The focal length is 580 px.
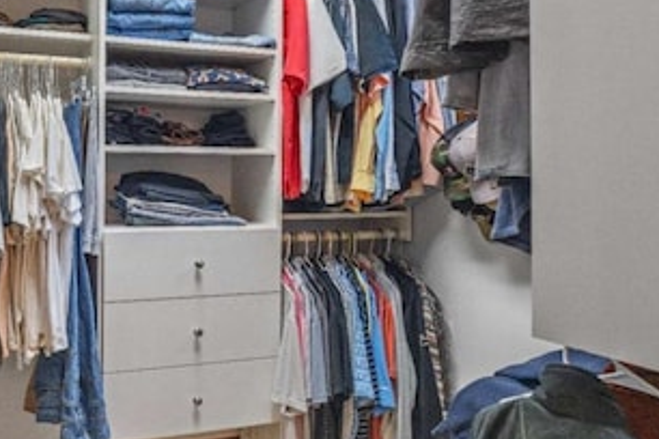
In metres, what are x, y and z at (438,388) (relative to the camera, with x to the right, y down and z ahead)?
(0.35, 0.59, 2.28)

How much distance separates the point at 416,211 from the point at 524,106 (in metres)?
1.62

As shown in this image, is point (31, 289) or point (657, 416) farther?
point (31, 289)

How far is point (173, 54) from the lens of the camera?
2.03 metres

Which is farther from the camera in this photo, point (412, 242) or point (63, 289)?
point (412, 242)

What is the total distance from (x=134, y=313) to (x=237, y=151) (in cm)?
67

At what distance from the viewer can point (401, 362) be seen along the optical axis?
223cm

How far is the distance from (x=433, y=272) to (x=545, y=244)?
162 cm

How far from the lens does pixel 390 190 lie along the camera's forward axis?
216cm

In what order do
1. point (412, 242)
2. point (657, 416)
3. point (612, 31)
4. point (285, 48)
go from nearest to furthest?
point (612, 31) → point (657, 416) → point (285, 48) → point (412, 242)

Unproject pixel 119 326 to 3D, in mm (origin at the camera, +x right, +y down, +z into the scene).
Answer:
(-678, 344, 1793)

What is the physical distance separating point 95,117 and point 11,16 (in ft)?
2.05

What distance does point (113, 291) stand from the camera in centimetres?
178

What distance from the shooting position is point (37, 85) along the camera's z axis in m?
1.79

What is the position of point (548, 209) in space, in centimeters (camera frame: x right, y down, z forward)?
(26, -2, 83)

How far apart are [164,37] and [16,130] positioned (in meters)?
0.61

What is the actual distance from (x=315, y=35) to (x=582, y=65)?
1.42 m

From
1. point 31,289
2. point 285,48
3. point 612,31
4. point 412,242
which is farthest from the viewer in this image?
point 412,242

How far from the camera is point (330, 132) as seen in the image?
7.01ft

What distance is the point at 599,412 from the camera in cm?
85

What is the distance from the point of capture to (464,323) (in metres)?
2.34

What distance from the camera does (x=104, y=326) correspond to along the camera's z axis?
1.76m

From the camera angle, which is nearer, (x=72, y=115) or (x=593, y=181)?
(x=593, y=181)
